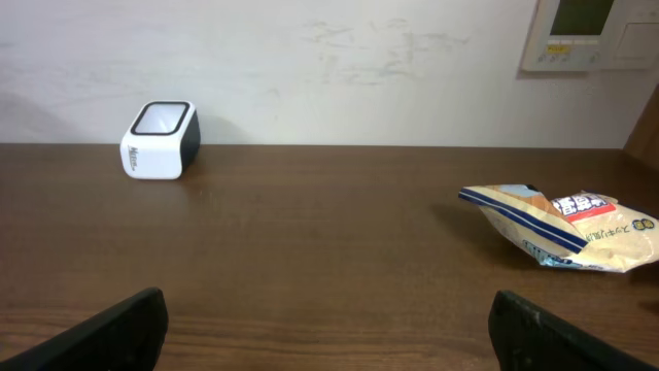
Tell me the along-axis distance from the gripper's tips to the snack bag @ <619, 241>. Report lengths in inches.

Around 8.2 in.

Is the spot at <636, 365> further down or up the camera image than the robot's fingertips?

Down.

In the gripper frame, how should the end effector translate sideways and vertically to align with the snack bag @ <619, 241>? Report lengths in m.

0.292 m to the right; 0.118 m down.

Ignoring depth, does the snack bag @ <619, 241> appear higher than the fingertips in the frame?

Yes.

